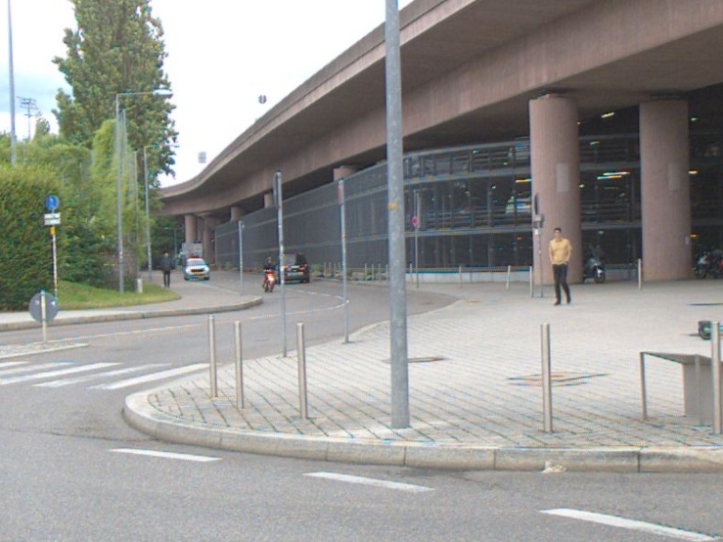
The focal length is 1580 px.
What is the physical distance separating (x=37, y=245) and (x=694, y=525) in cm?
3851

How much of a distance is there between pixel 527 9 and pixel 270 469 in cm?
4875

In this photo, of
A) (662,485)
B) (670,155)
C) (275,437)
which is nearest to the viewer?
(662,485)

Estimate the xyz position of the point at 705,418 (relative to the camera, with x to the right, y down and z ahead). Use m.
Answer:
(3.04, 1.24, 14.08)

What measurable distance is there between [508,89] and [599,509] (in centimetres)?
5944

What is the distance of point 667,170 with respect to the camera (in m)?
66.0

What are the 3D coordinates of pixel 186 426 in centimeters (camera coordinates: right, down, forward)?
(-176, 149, 1582)

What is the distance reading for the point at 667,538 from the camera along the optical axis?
29.9 ft

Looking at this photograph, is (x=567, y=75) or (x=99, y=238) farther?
(x=99, y=238)

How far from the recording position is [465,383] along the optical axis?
19.0 meters

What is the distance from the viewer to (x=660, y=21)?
52208mm

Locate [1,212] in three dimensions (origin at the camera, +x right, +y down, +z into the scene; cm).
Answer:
(-1047, -161, 4564)

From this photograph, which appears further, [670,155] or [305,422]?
[670,155]

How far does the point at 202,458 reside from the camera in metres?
14.2

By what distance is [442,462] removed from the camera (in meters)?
13.2

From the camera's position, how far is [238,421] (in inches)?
627

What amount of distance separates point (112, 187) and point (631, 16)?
964 inches

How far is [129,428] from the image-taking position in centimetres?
1724

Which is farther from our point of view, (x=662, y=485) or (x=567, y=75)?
(x=567, y=75)

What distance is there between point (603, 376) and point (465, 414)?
423 centimetres

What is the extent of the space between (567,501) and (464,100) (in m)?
66.2

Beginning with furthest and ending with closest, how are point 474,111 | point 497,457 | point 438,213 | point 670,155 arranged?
point 438,213 > point 474,111 > point 670,155 > point 497,457

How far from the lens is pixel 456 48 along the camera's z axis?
71022 mm
